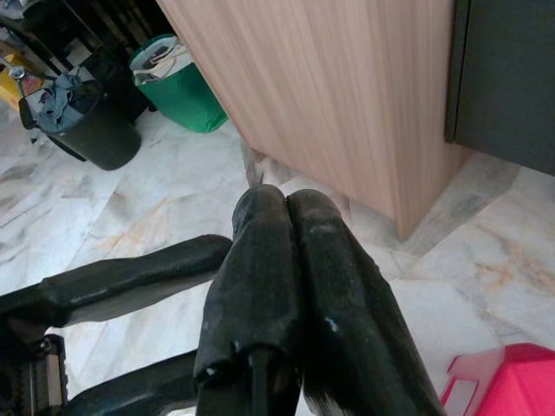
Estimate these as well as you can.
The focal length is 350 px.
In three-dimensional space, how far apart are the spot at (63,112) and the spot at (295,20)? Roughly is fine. 1.06 metres
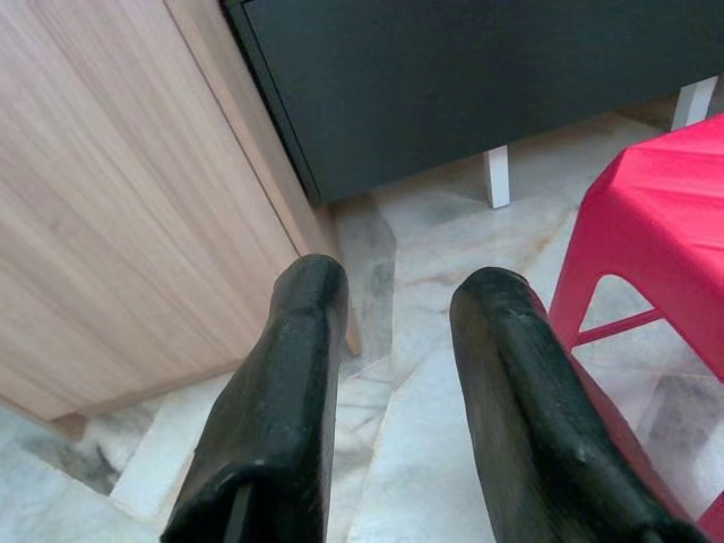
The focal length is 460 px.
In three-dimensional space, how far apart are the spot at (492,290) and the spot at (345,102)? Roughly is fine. 0.61 metres
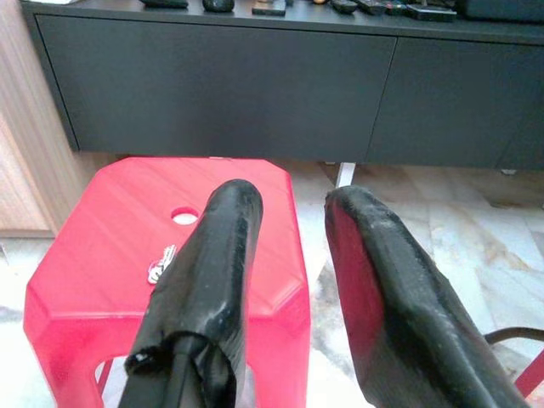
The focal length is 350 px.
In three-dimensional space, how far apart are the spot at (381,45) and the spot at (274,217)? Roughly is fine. 0.55 metres
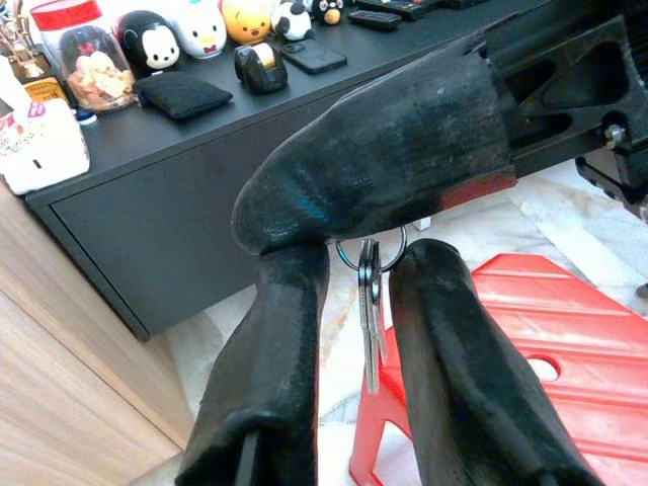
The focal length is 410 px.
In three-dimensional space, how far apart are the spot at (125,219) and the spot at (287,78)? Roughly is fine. 0.33 metres
